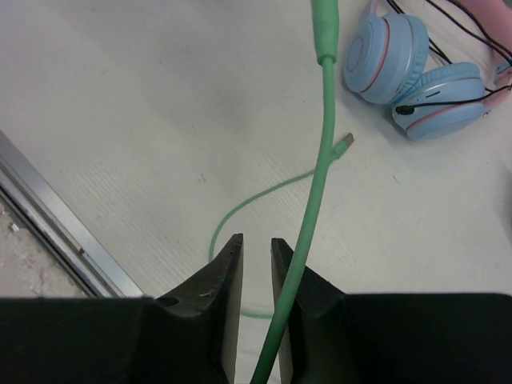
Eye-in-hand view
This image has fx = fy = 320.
To reach the blue ear cup at (x=388, y=52), which way would the plain wide headband at (x=493, y=14) need to slide across the image, right or left? Return JSON. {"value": "left"}
Quick check: is the blue ear cup at (x=388, y=52) too wide for fingers that open to 40 millimetres? Return JSON. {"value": true}
what move in the camera's directions, left/right, up/down and forward/back, gets the headphones at (x=434, y=103) to where the plain wide headband at (x=493, y=14) is? I need it in millimetres. Count right and up and forward as positive. Return JSON. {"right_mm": 110, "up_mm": 124, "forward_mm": 80}
